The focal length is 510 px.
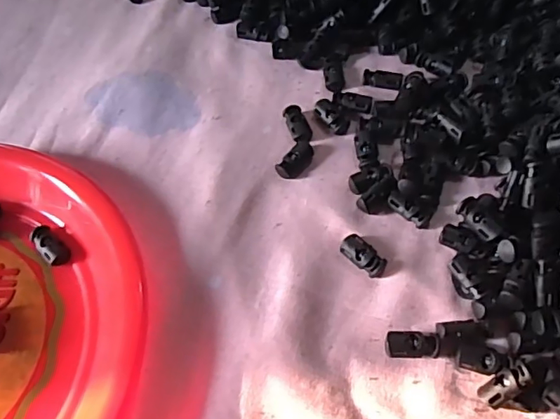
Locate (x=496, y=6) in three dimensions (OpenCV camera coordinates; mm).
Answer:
(159, -149, 383)

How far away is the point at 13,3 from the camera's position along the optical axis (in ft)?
1.412

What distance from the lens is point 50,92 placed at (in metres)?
0.379

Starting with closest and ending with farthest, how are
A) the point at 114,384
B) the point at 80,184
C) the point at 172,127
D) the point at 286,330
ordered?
1. the point at 114,384
2. the point at 286,330
3. the point at 80,184
4. the point at 172,127

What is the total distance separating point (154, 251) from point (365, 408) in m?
0.142

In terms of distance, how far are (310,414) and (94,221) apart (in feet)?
0.539

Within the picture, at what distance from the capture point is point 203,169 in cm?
33.5

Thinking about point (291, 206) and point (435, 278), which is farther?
point (291, 206)

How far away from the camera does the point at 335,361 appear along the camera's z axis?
0.270 metres

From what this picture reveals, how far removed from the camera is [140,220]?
30.2 cm

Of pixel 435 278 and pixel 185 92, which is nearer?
pixel 435 278

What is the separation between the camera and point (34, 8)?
1.403 ft

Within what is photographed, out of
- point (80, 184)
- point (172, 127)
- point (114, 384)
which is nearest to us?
point (114, 384)

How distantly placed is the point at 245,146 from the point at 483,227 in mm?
158

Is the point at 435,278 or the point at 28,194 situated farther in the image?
the point at 28,194

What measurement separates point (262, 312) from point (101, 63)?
0.236 m

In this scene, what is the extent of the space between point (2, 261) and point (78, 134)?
0.102 meters

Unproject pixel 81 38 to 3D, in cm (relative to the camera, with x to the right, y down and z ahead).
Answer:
(-15.8, -13.5, 40.5)

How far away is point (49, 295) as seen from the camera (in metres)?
0.292

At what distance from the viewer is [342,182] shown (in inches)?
12.95

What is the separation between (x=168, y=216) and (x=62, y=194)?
0.067 m

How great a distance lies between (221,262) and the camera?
0.299m

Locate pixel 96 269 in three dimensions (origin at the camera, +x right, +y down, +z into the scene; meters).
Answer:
(-0.107, 0.035, 0.294)
